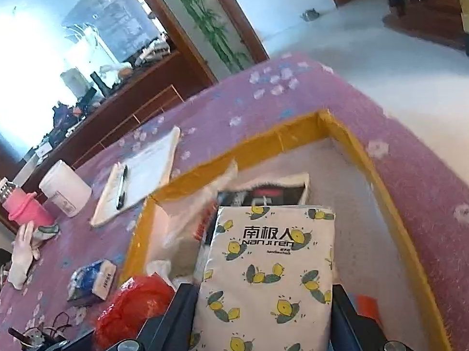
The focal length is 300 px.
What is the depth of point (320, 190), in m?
0.254
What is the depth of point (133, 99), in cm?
109.0
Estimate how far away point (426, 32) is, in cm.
184.0
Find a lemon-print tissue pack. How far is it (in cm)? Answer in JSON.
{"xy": [261, 318], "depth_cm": 10.2}
